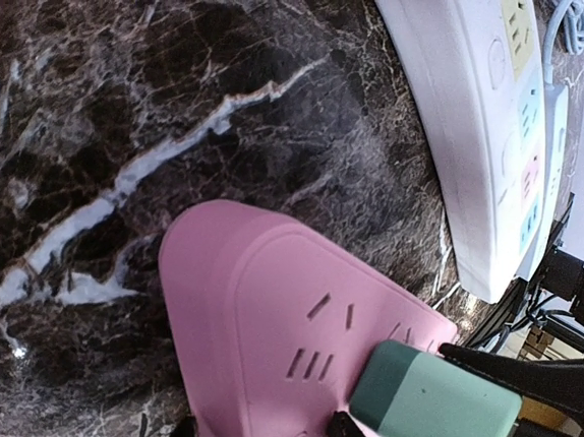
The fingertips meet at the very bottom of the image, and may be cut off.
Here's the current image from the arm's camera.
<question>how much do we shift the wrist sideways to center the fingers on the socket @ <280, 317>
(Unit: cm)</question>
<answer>0.2 cm right to line up with the socket @ <280, 317>.</answer>
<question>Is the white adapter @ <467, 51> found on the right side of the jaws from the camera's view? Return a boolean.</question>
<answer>true</answer>
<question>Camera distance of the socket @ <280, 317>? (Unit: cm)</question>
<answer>That's 6.8 cm.</answer>
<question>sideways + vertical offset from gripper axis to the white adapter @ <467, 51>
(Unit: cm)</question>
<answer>To center the white adapter @ <467, 51> on the tool axis, the gripper moves 5.8 cm right and 10.6 cm up.</answer>
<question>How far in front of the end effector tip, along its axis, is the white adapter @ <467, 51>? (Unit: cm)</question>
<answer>3.0 cm.</answer>
